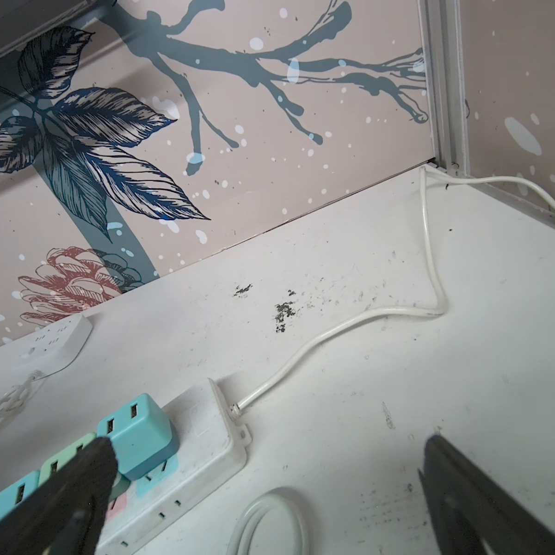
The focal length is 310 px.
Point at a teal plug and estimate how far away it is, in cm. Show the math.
Location: (138, 428)
Edge pixels: (120, 408), (157, 465)
Apparent size = sqrt((157 - 120)**2 + (465 - 408)**2) = 68 px
True size ~ 4.9 cm
Distance from the camera = focal length * true size / apparent size = 310 * 4.9 / 68 = 22.3 cm
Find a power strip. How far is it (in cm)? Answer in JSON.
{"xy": [160, 496], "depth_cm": 22.0}
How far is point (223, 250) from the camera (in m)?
0.606
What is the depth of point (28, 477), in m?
0.217
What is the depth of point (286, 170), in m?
0.551
